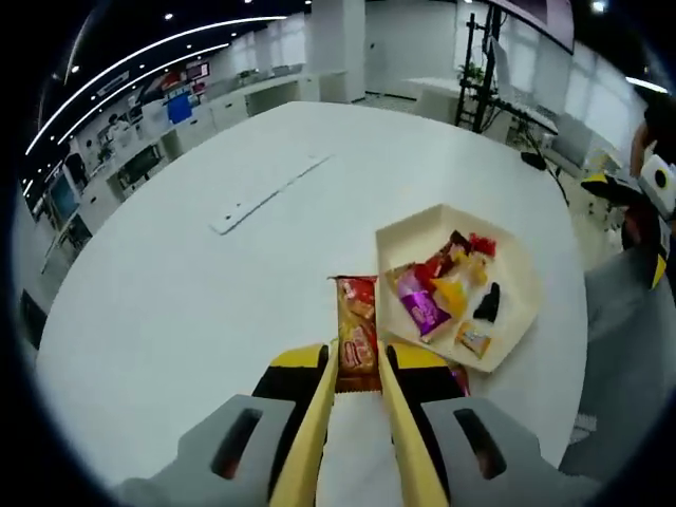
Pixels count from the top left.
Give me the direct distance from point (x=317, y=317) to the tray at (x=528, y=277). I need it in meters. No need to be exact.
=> 0.26m.
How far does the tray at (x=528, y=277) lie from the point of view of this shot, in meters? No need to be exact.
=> 0.21m.
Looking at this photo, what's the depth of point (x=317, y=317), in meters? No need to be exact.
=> 0.23m.
